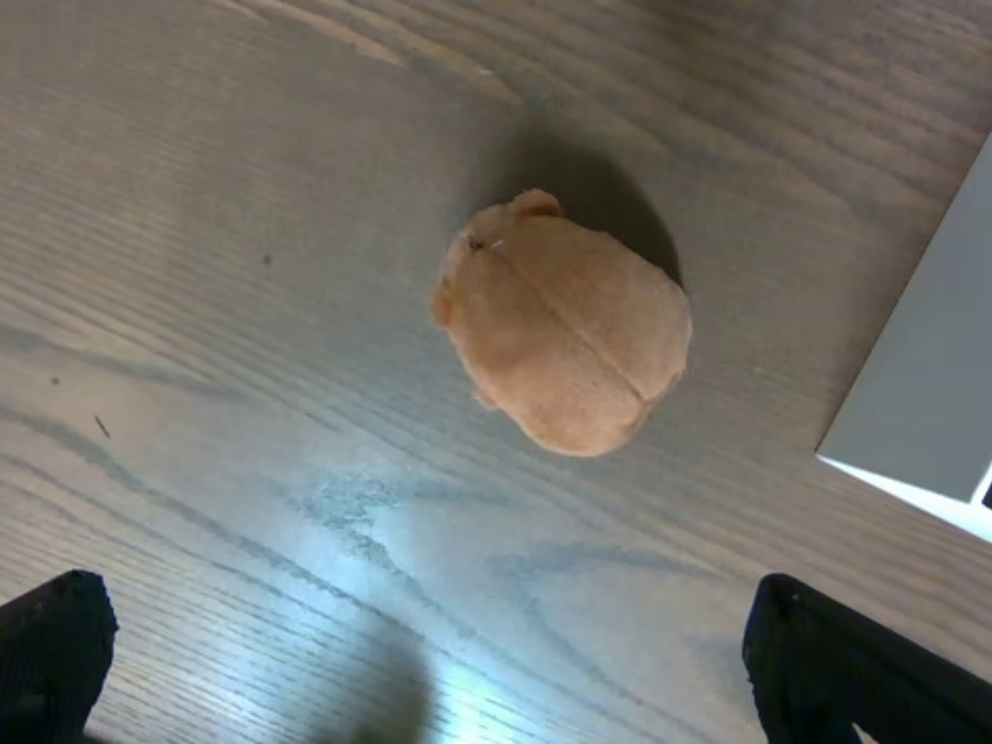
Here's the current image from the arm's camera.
Need the left-right offset of the box seen at (976,333) wrt the fingertips. No need to be exact. Don't use digits.
Answer: right: eight inches
left or right of the gripper, the brown plush toy seen at (559,311)?
Answer: right
What is the depth gap between the gripper fingertips and the brown plush toy seen at (559,311), along the approach direction only? No need to be exact. Don't use digits.
Answer: six inches
If the hand keeps moving straight where it points, how far until the fingertips are level with the box seen at (976,333)? No need to be exact. Don't use digits.
Answer: six inches
